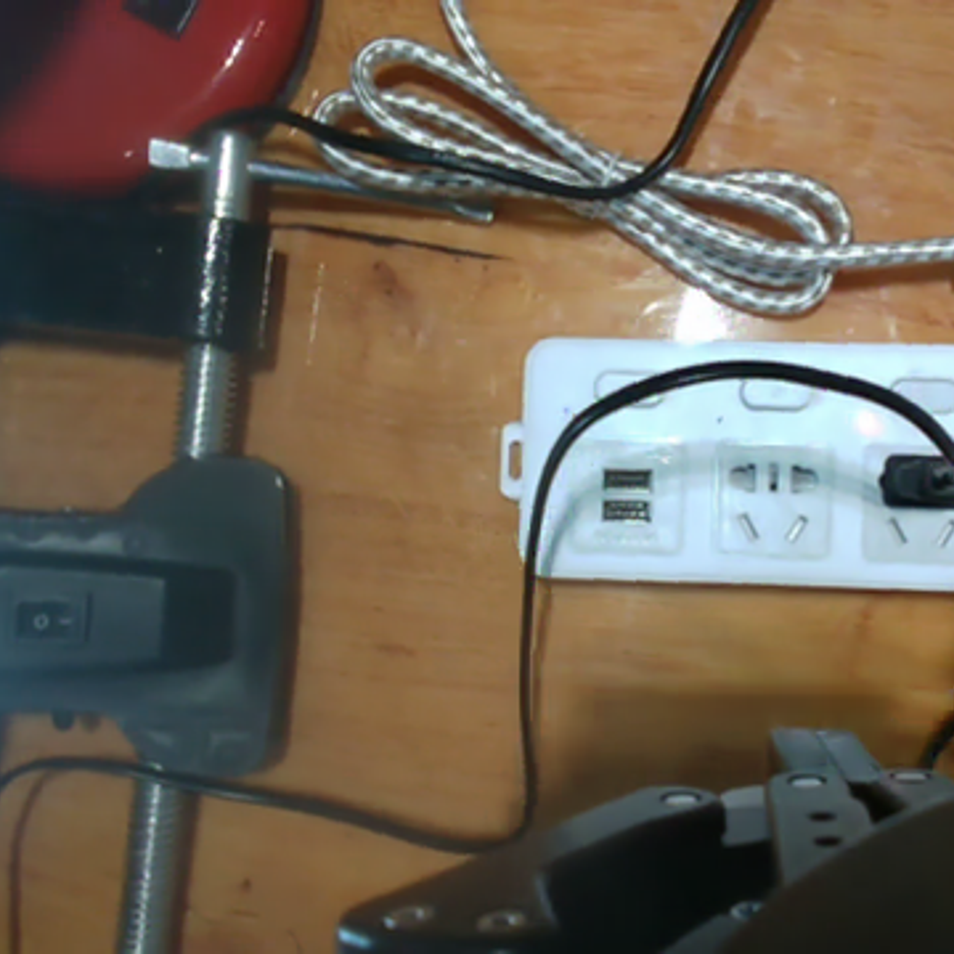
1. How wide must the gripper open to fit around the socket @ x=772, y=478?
~32 millimeters.
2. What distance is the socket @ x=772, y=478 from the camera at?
~344 millimeters.
